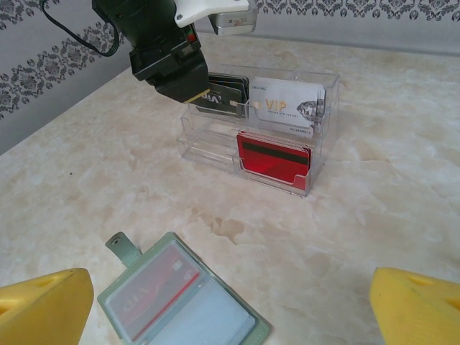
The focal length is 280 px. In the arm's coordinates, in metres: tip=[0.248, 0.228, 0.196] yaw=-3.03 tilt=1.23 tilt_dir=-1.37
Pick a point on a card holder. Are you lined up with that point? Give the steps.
Card holder: at (183, 302)
Where the gripper would land if lowered vertically: below the picture
Error right in the picture: about -0.090 m
Error up in the picture: about 0.062 m
Picture right, in the arm's axes = (cos(yaw), sin(yaw)) = (cos(-3.03), sin(-3.03)) = (-0.994, -0.111)
Picture up, in the arm's axes = (-sin(yaw), cos(yaw)) = (0.111, -0.994)
Move = error right * picture right + error up * picture up = -0.090 * (-0.994, -0.111) + 0.062 * (0.111, -0.994) = (0.096, -0.052) m
Target = tip + move = (0.248, 0.228) + (0.096, -0.052) = (0.344, 0.176) m
Length of the move = sqrt(0.096^2 + (-0.052)^2) = 0.109 m
Lined up (within 0.02 m)? 0.109 >= 0.02, so no
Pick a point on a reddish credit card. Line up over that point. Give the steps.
Reddish credit card: at (154, 288)
Where the gripper would land if lowered vertically: below the picture
Error right in the picture: about -0.123 m
Error up in the picture: about 0.080 m
Picture right, in the arm's axes = (cos(yaw), sin(yaw)) = (cos(-3.03), sin(-3.03)) = (-0.994, -0.111)
Picture up, in the arm's axes = (-sin(yaw), cos(yaw)) = (0.111, -0.994)
Move = error right * picture right + error up * picture up = -0.123 * (-0.994, -0.111) + 0.080 * (0.111, -0.994) = (0.131, -0.066) m
Target = tip + move = (0.248, 0.228) + (0.131, -0.066) = (0.379, 0.162) m
Length of the move = sqrt(0.131^2 + (-0.066)^2) = 0.147 m
Lined up to begin with (within 0.02 m)? 0.147 >= 0.02, so no
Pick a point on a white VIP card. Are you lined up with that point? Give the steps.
White VIP card: at (287, 108)
Where the gripper would land if lowered vertically: below the picture
Error right in the picture: about 0.044 m
Error up in the picture: about 0.242 m
Picture right, in the arm's axes = (cos(yaw), sin(yaw)) = (cos(-3.03), sin(-3.03)) = (-0.994, -0.111)
Picture up, in the arm's axes = (-sin(yaw), cos(yaw)) = (0.111, -0.994)
Move = error right * picture right + error up * picture up = 0.044 * (-0.994, -0.111) + 0.242 * (0.111, -0.994) = (-0.017, -0.245) m
Target = tip + move = (0.248, 0.228) + (-0.017, -0.245) = (0.231, -0.017) m
Length of the move = sqrt((-0.017)^2 + (-0.245)^2) = 0.246 m
Lined up (within 0.02 m)? 0.246 >= 0.02, so no
